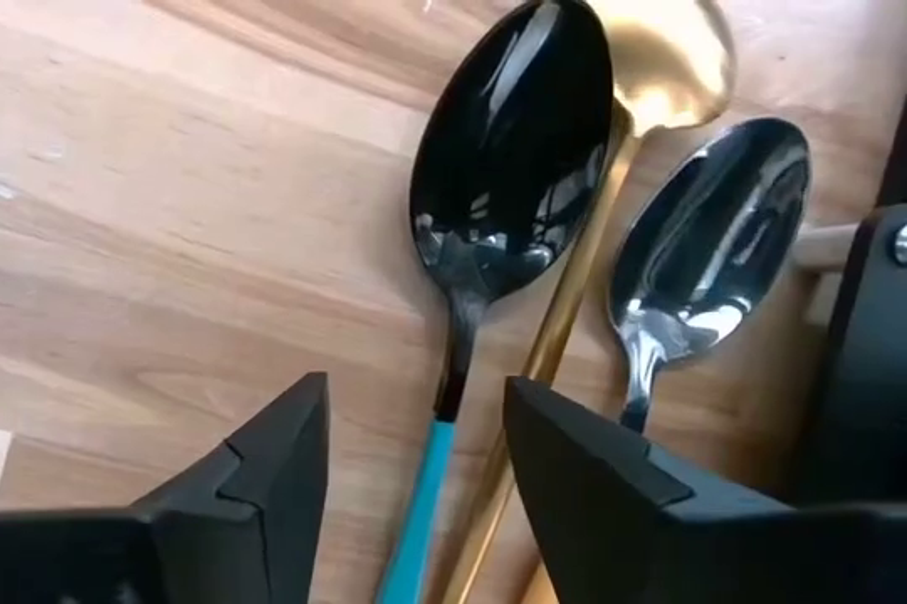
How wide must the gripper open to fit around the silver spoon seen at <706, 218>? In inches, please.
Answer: 1.4
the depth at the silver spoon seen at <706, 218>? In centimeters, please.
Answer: 12.9
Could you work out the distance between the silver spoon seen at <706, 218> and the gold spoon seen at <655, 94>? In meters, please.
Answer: 0.032
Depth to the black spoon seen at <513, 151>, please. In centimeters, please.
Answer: 11.4
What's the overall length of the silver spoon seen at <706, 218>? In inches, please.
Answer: 2.6
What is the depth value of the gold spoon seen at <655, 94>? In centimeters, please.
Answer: 12.9
